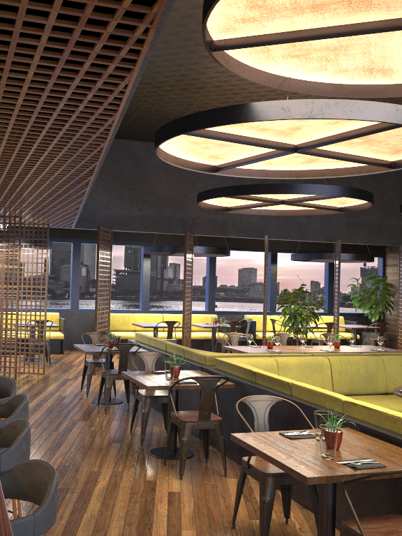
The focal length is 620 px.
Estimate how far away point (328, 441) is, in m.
3.427
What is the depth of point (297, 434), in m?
3.983
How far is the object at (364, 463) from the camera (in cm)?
337.5
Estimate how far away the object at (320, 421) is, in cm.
385.9
